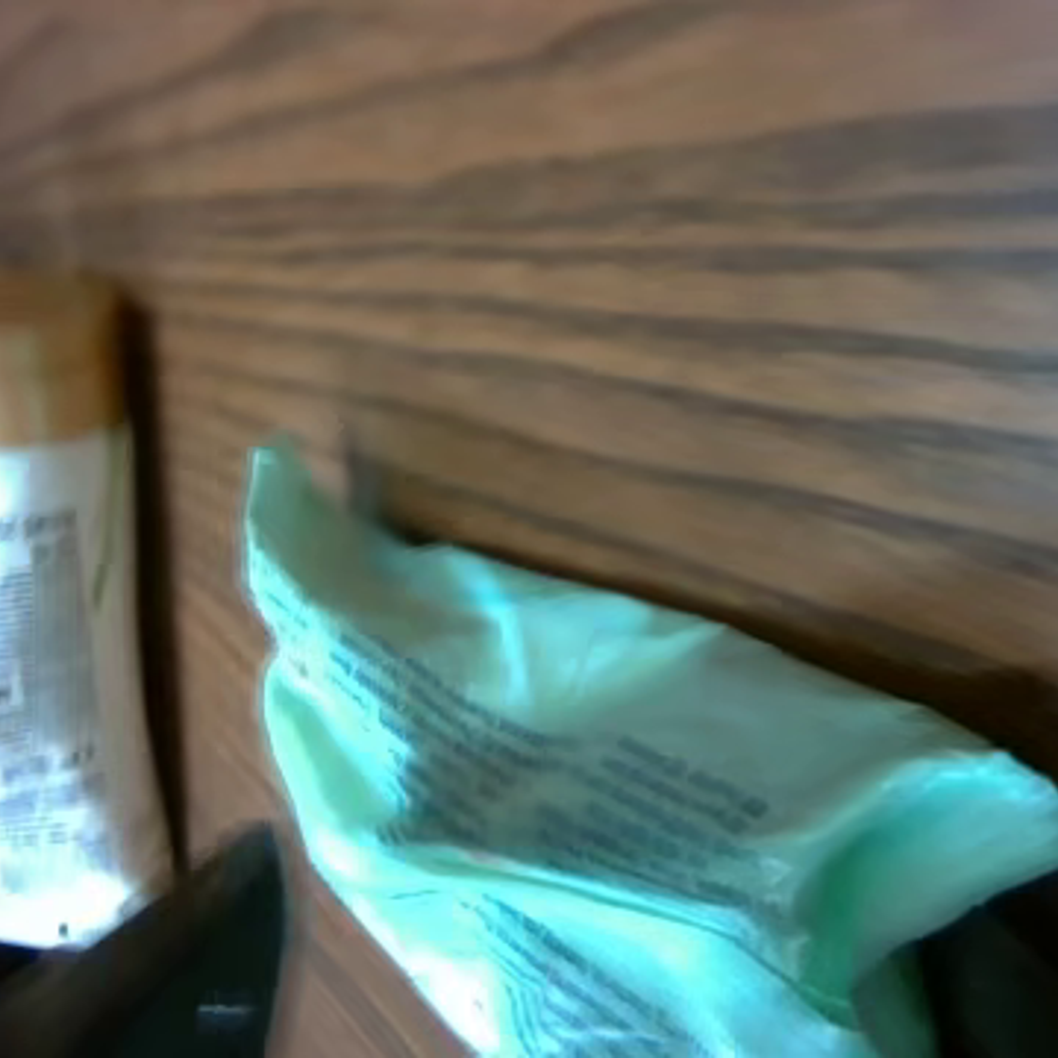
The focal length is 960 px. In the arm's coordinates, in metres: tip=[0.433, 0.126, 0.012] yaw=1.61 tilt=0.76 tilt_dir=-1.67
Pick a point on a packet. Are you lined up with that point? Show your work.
Packet: at (624, 794)
Where the gripper would land if lowered straight down: (582, 874)
Error right in the image ~ 0.000 m
Error up in the image ~ 0.007 m
Image right, in the arm's axes = (cos(yaw), sin(yaw)) = (cos(1.61), sin(1.61)) = (-0.039, 0.999)
Image up, in the arm's axes = (-sin(yaw), cos(yaw)) = (-0.999, -0.039)
Move = error right * image right + error up * image up = 0.000 * (-0.039, 0.999) + 0.007 * (-0.999, -0.039) = (-0.007, 0.000) m
New position = tip + move = (0.433, 0.126) + (-0.007, 0.000) = (0.426, 0.126) m
Distance to move = sqrt((-0.007)**2 + 0.000**2) = 0.007 m
Lined up (within 0.02 m)? 0.007 < 0.02, so yes
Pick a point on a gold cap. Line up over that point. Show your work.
Gold cap: at (1, 354)
Where the gripper would land if lowered straight down: (582, 874)
Error right in the image ~ -0.157 m
Error up in the image ~ 0.035 m
Image right, in the arm's axes = (cos(yaw), sin(yaw)) = (cos(1.61), sin(1.61)) = (-0.039, 0.999)
Image up, in the arm's axes = (-sin(yaw), cos(yaw)) = (-0.999, -0.039)
Move = error right * image right + error up * image up = -0.157 * (-0.039, 0.999) + 0.035 * (-0.999, -0.039) = (-0.029, -0.158) m
New position = tip + move = (0.433, 0.126) + (-0.029, -0.158) = (0.404, -0.032) m
Distance to move = sqrt((-0.029)**2 + (-0.158)**2) = 0.161 m
Lined up already (within 0.02 m)? 0.161 >= 0.02, so no
